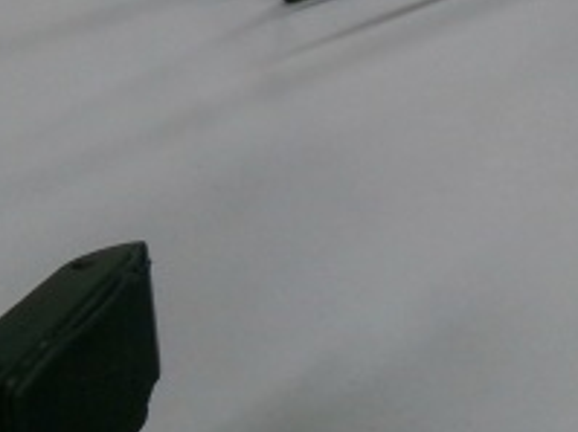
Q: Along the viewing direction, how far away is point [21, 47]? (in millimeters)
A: I'd estimate 212 millimeters.
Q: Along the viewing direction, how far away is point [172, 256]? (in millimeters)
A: I'd estimate 160 millimeters.
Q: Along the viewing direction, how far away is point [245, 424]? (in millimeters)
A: I'd estimate 133 millimeters.
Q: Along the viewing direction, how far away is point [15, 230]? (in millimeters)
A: I'd estimate 166 millimeters.
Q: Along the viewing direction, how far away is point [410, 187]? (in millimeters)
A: I'd estimate 175 millimeters.
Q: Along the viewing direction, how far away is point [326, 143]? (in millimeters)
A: I'd estimate 186 millimeters.
